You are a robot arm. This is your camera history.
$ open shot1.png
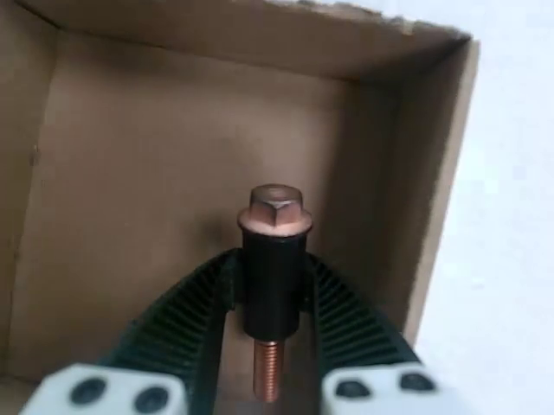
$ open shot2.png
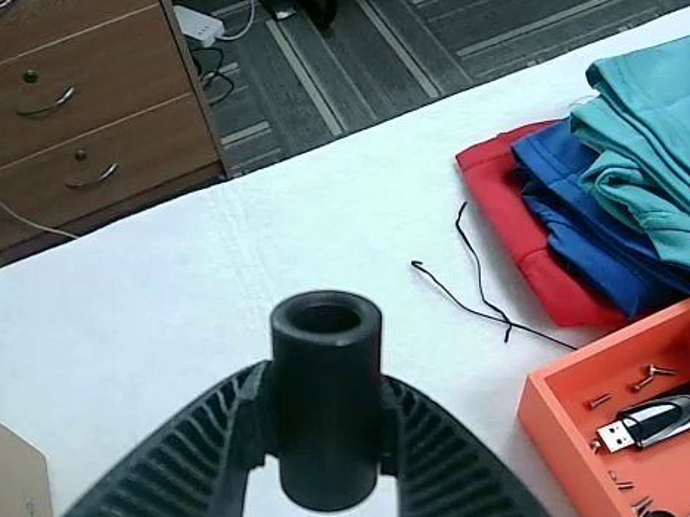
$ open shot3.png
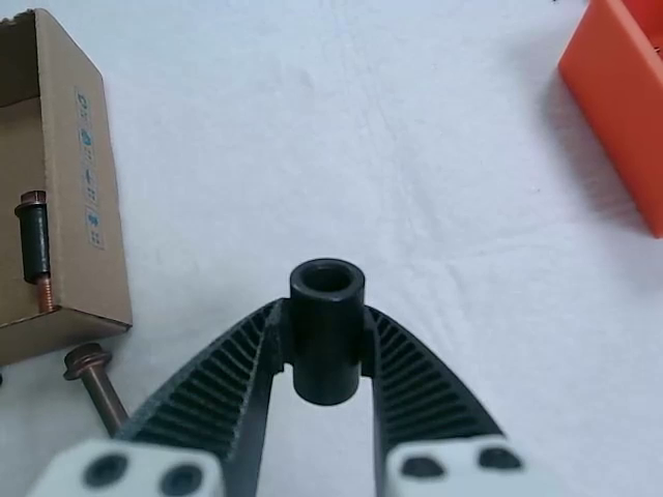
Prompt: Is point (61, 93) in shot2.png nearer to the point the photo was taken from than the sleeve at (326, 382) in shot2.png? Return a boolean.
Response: false

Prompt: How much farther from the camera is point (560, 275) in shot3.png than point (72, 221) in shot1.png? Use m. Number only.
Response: 0.047

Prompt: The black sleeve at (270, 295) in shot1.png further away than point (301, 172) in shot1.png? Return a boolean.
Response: false

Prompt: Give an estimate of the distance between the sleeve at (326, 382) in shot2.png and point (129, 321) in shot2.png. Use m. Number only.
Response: 0.303

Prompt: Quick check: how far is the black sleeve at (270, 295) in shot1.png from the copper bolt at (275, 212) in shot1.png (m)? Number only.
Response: 0.028

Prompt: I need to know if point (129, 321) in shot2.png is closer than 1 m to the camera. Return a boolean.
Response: true

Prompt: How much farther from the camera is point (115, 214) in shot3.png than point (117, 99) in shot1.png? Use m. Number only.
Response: 0.078

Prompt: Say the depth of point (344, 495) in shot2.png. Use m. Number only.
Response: 0.132

